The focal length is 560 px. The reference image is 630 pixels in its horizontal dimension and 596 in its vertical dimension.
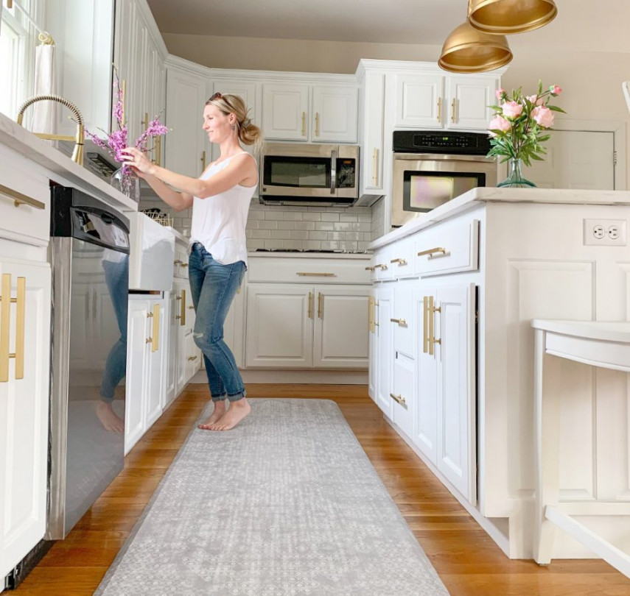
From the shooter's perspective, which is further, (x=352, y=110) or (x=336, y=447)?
(x=352, y=110)

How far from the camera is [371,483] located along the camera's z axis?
6.01 feet

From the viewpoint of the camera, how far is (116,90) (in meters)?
2.73

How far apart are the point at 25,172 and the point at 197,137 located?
3.19 metres

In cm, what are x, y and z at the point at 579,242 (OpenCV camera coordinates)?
(66, -14, 139)

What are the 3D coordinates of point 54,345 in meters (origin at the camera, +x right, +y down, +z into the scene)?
(-0.56, 0.10, 1.19)

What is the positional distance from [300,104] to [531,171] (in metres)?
2.03

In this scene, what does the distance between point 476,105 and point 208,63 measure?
213 centimetres

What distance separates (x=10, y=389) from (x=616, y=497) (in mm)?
1351

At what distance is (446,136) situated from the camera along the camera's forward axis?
4.08 metres

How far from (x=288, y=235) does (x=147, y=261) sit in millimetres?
2513

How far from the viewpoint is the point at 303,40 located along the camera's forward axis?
4555mm

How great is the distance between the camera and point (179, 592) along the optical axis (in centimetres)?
112

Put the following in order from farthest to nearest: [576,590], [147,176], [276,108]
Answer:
[276,108] → [147,176] → [576,590]

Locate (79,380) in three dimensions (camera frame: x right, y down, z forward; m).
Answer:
(-0.55, 0.19, 1.29)

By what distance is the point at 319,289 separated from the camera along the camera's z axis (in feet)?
12.7

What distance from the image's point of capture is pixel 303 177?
4.14 meters

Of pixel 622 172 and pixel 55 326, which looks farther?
pixel 622 172

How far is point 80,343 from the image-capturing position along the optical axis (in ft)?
4.26

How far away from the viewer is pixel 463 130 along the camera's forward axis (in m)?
4.15

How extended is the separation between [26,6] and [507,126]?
2222mm

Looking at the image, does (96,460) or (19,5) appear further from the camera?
(19,5)

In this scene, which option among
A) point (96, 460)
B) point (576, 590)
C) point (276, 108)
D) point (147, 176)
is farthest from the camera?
point (276, 108)
